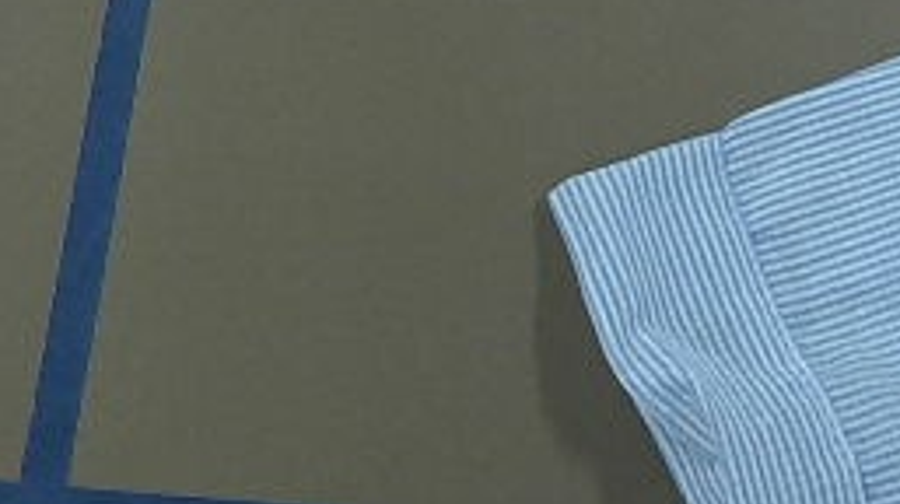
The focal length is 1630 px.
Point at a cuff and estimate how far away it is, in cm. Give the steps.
Location: (723, 390)
Endpoints: (652, 439), (807, 373)
Size in the image = √((807 - 652)² + (439 - 373)²) = 168 px
Physical size ≈ 3.8 cm
Distance = focal length × physical size / size in the image = 1630 × 3.8 / 168 = 36.9 cm
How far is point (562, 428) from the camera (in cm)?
36.3
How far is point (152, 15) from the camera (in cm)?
38.4
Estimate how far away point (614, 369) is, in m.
0.353
